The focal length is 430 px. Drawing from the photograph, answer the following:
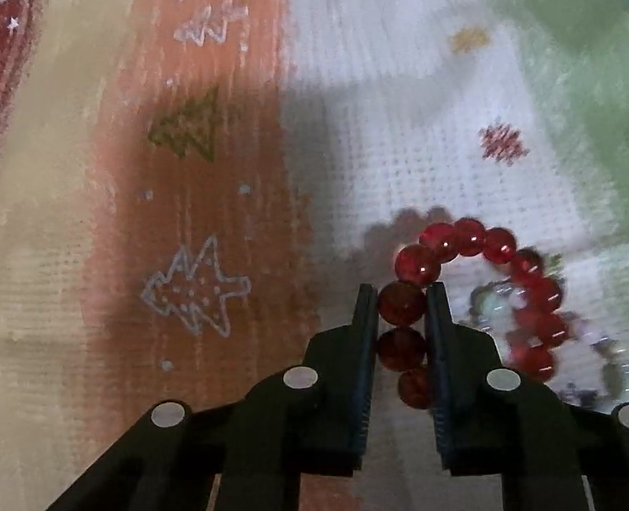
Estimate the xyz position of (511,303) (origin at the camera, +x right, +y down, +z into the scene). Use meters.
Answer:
(0.070, 0.019, 0.143)

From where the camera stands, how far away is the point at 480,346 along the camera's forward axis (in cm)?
8.8

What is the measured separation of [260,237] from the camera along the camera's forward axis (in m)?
0.160

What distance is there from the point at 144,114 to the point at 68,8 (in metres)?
0.133

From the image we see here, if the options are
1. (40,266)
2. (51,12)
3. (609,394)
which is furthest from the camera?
(51,12)

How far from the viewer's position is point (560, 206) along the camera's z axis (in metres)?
0.156

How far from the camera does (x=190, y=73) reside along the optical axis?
187 mm

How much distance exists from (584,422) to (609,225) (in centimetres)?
12.5

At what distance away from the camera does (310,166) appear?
0.167m

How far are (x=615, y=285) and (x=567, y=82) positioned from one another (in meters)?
0.106

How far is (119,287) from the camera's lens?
0.159 m

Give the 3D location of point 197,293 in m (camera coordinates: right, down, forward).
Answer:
(-0.044, 0.015, 0.156)

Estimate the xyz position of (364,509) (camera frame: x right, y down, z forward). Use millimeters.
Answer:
(12, 88, 129)

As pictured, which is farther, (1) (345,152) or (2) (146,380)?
(1) (345,152)

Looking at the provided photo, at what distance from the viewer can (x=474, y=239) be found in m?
0.132

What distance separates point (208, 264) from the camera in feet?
0.521

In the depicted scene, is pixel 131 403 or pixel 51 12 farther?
pixel 51 12

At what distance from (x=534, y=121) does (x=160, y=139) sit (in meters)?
0.169

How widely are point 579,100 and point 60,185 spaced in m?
0.255

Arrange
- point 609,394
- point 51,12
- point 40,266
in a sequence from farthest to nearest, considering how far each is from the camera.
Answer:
point 51,12 > point 40,266 > point 609,394

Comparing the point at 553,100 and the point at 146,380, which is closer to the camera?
the point at 146,380

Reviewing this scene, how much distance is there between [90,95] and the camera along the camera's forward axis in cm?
19.1

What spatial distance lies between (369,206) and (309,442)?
0.352 ft
